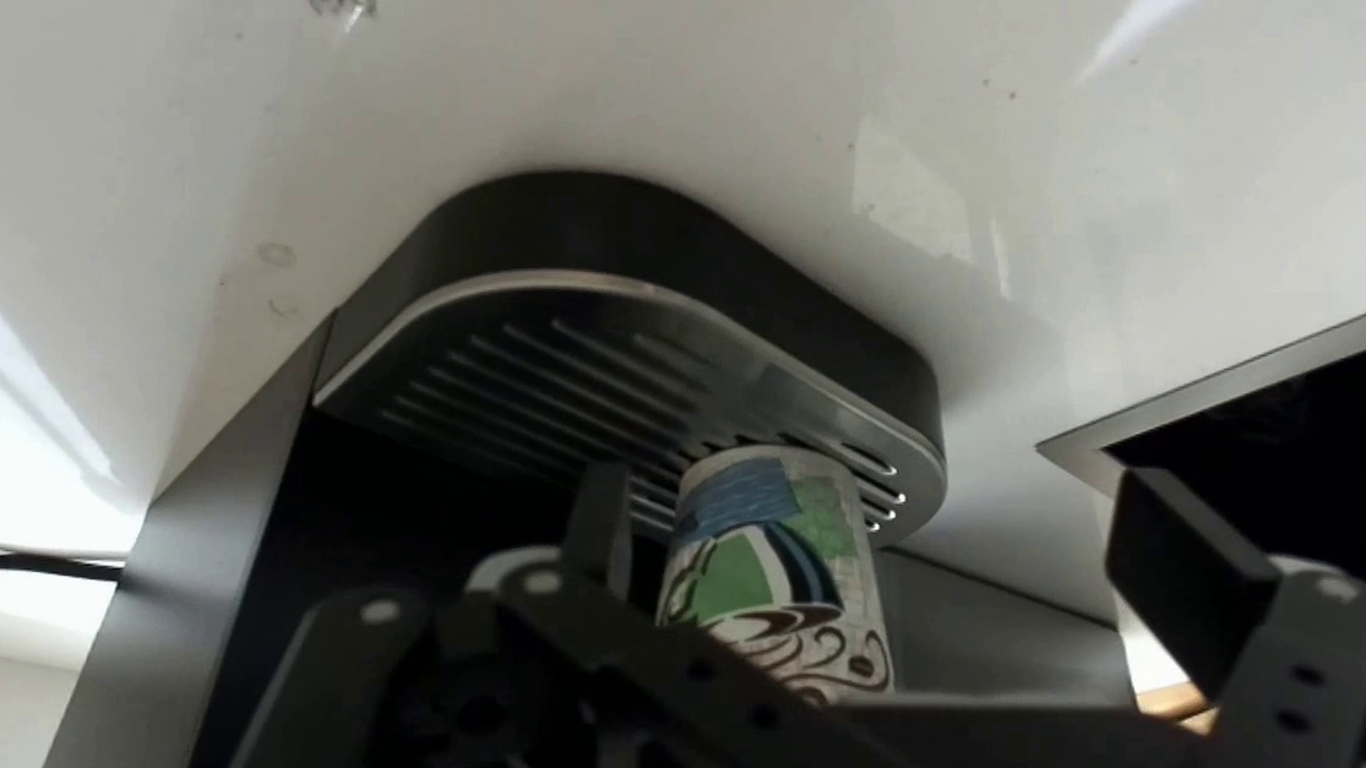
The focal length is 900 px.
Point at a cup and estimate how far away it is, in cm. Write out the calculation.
Pixel: (776, 572)
Edge pixels: (659, 597), (874, 559)
Apparent size = sqrt((874 - 659)**2 + (597 - 559)**2) = 218 px
Real size ~ 6.4 cm
Depth = focal length * real size / apparent size = 900 * 6.4 / 218 = 26.4 cm
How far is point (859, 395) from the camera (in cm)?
26.4
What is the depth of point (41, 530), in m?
0.465
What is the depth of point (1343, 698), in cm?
8.8
